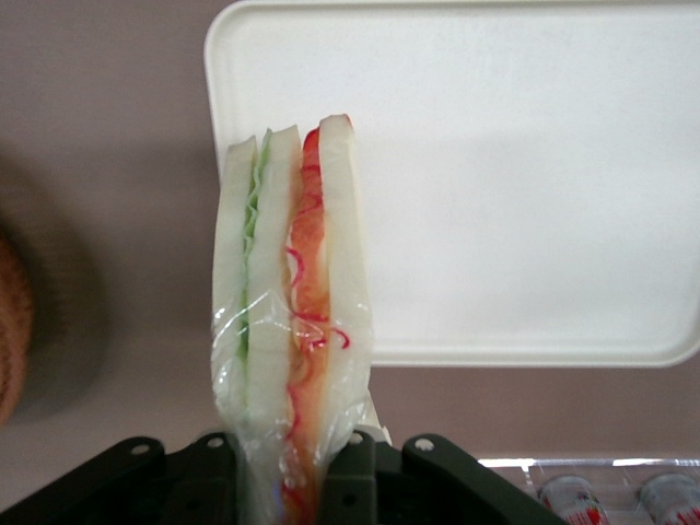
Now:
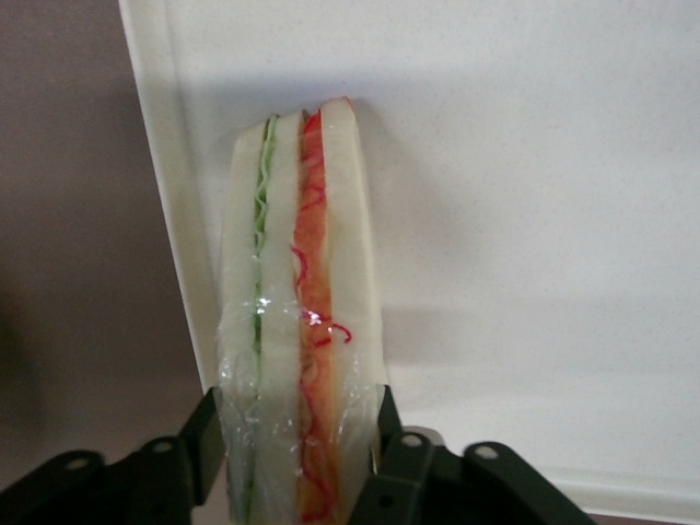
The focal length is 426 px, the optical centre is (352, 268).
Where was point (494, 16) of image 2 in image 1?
[405, 66]
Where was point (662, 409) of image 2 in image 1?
[523, 292]
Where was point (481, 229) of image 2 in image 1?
[408, 182]
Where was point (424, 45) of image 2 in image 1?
[370, 80]
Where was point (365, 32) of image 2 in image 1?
[339, 73]
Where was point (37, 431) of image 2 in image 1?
[104, 353]
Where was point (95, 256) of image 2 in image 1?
[165, 212]
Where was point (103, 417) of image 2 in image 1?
[156, 336]
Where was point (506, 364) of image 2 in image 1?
[430, 269]
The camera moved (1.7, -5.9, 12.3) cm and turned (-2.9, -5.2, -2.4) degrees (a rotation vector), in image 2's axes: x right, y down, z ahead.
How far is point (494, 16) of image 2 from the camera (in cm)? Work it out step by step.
Match in image 1: (405, 66)
Lens distortion: small
With the camera's turn undone = (405, 66) rotated by (2.9, 5.2, 2.4) degrees = (456, 39)
Shift in x = 456 - 494 = -38 px
Pixels from centre = 456 - 352 = 104 px
Depth = (focal length * move right - pixels from centre * move ahead) / shift = (426 * 1.7 - 104 * 12.3) / (-38) = (724.2 - 1279.2) / (-38) = -555 / (-38) = 14.6 cm
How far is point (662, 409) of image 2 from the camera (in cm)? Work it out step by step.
Match in image 1: (523, 292)
Lens distortion: small
With the camera's turn undone = (523, 292) rotated by (2.9, 5.2, 2.4) degrees = (569, 279)
Shift in y = 279 - 409 = -130 px
Pixels from centre = 279 - 268 = 11 px
Depth = (focal length * move down - pixels from centre * move ahead) / shift = (426 * (-5.9) - 11 * 12.3) / (-130) = (-2513.4 - 135.3) / (-130) = -2648.7 / (-130) = 20.4 cm
